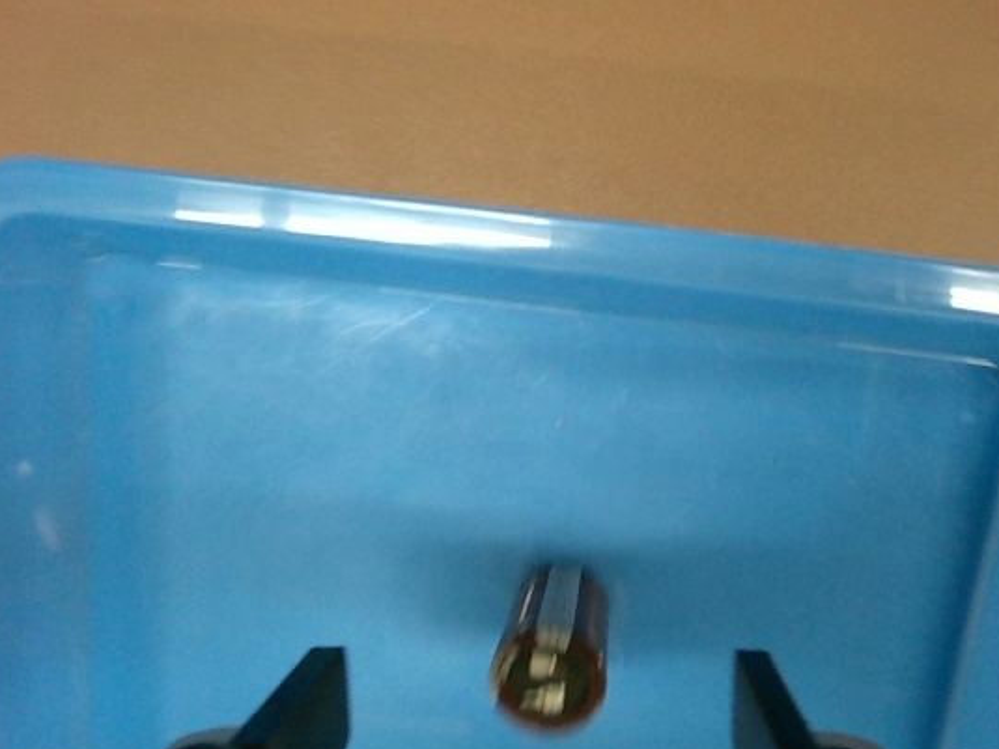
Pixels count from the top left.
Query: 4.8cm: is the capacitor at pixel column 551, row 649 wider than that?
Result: No.
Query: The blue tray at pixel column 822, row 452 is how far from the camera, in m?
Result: Close to 0.214m.
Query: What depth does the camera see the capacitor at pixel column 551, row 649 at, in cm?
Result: It's roughly 17.8cm from the lens.
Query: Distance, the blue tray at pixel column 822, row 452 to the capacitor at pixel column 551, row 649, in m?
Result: About 0.098m, straight-line.
